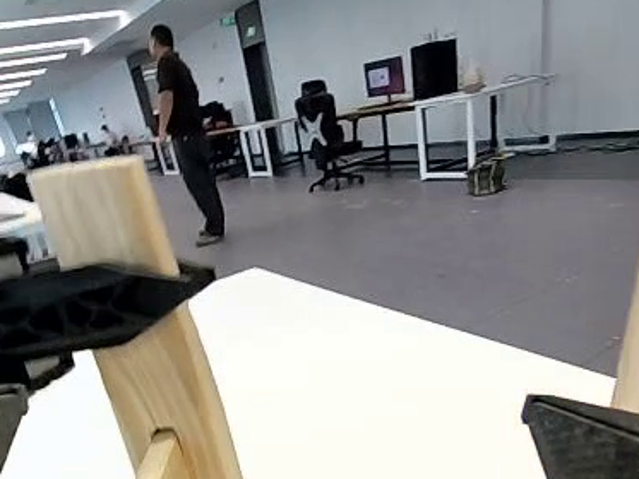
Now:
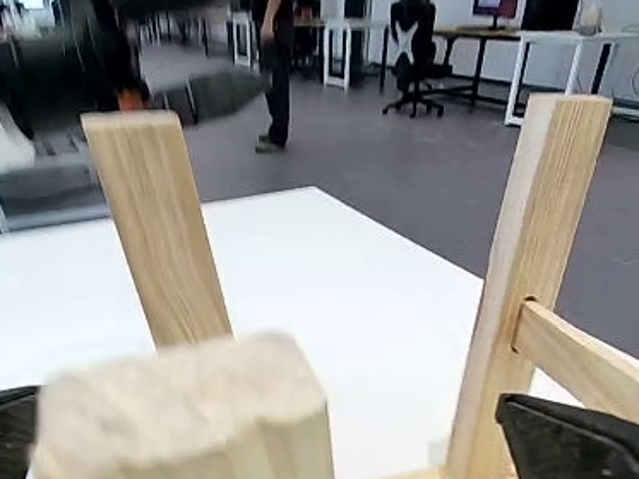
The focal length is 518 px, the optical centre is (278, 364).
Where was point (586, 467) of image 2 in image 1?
on the gripper
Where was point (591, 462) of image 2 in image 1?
on the gripper
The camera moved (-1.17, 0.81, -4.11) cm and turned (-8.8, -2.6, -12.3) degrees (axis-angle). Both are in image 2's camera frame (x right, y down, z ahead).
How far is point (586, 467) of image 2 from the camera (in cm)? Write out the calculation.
Match in image 1: it moves with the camera, so can't triangulate
Depth ≈ 7.4 cm
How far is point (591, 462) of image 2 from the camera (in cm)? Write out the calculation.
Match in image 1: it moves with the camera, so can't triangulate
Depth ≈ 7.3 cm
